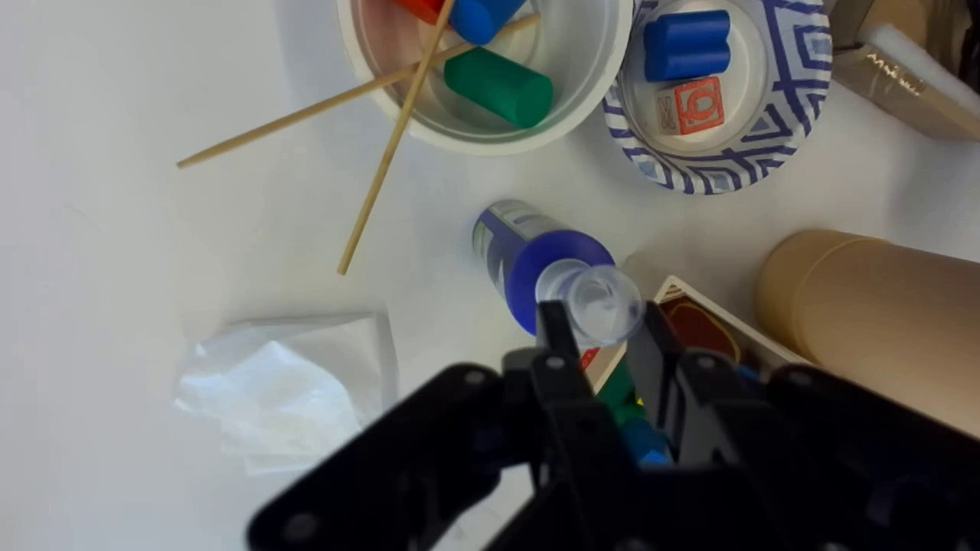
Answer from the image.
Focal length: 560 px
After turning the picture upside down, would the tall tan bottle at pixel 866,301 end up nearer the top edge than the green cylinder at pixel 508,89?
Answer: Yes
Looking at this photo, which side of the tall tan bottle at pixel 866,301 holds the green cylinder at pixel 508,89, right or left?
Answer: Left
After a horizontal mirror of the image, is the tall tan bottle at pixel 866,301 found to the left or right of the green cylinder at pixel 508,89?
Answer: Left
